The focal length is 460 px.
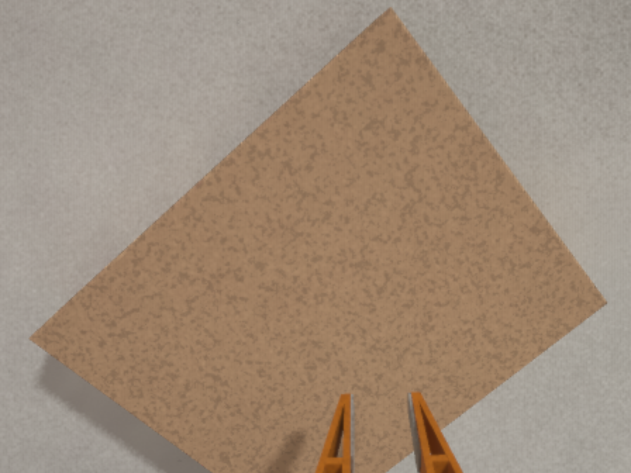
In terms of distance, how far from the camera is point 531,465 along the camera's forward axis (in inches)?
7.40

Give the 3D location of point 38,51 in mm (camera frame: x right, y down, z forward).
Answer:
(-75, -51, 134)

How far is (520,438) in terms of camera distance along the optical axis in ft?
0.601

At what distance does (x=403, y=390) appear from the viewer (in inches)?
5.65

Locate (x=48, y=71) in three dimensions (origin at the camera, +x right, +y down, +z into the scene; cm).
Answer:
(-7.4, -4.6, 13.6)

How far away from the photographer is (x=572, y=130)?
14.4 cm

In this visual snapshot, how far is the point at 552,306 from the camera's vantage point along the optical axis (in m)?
0.136

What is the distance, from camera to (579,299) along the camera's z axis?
0.135 metres

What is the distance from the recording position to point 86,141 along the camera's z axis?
14.2 cm

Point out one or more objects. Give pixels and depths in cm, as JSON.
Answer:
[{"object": "box", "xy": [328, 282], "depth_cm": 13.1}]

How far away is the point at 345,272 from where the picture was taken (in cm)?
13.0
